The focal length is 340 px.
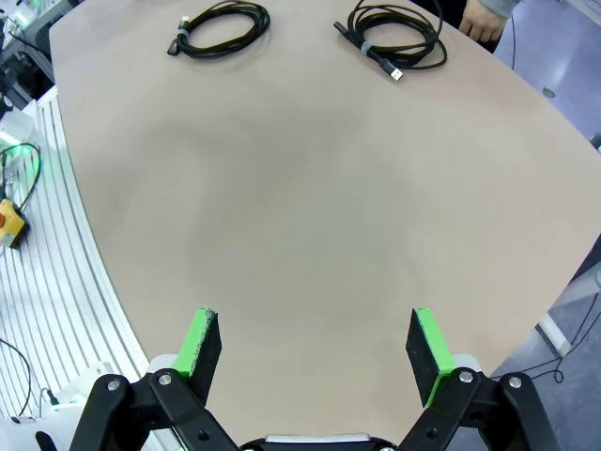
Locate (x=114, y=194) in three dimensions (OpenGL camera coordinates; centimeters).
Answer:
(-24.1, 5.0, -39.1)

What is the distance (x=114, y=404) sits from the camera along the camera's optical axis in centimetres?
7.8

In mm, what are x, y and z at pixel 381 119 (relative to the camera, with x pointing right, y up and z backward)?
(92, 132, -379)

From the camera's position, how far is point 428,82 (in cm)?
39.4

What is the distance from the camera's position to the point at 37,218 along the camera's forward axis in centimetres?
58.7

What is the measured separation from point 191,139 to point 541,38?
228.1cm

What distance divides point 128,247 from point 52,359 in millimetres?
351

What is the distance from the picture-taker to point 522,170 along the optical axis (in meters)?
0.34

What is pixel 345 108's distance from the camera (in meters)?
0.39

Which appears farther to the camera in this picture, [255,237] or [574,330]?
[574,330]

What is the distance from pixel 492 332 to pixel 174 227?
0.35m

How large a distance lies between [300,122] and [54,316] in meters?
0.55

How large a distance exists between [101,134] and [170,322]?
12.14 inches

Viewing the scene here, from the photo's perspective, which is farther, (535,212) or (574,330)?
(574,330)

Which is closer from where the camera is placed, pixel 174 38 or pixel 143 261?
pixel 143 261

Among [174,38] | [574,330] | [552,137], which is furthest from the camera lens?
[574,330]

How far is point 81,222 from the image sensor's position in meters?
0.56

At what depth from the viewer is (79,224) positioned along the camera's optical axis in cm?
56.3

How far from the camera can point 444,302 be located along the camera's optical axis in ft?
0.99

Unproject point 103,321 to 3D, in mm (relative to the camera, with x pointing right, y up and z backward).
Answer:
(-330, -147, -489)

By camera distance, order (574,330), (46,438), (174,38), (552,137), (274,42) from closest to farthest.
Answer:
1. (46,438)
2. (552,137)
3. (274,42)
4. (174,38)
5. (574,330)

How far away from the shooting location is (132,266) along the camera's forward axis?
35.3cm

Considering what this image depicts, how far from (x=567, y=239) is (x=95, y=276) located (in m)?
0.70
